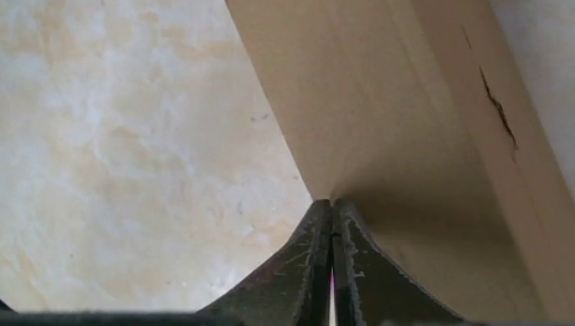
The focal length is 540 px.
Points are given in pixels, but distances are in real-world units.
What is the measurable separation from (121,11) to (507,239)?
252mm

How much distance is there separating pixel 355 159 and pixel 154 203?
0.671ft

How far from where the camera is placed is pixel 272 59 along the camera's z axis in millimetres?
149

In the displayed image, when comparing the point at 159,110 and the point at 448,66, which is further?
the point at 159,110

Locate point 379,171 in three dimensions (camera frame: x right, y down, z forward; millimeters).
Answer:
(25, 2, 141)

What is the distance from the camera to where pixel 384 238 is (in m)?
0.146

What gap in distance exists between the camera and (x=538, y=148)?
0.184m

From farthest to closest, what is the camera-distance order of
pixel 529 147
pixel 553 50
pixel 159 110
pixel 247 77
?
pixel 159 110
pixel 247 77
pixel 553 50
pixel 529 147

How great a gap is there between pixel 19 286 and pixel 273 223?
0.771 ft

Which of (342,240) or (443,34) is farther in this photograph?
(443,34)

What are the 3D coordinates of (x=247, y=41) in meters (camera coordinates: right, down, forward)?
(-0.011, -0.034, 0.152)

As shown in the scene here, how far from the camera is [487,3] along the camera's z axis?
200mm

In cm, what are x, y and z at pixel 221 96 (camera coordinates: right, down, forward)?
(-3.3, -3.5, 28.2)

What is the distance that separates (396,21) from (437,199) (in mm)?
46

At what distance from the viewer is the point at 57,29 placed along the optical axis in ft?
1.104

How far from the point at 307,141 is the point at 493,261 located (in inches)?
2.31

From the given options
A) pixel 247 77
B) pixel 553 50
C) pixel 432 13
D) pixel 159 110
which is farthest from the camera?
pixel 159 110

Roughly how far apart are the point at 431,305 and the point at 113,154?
28.4 centimetres

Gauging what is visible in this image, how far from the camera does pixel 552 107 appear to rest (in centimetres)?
19.9

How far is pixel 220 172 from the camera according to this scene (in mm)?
294

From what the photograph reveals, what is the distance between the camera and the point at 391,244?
145 mm

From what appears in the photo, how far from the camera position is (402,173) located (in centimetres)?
13.8

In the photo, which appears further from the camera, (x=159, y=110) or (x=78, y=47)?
(x=78, y=47)
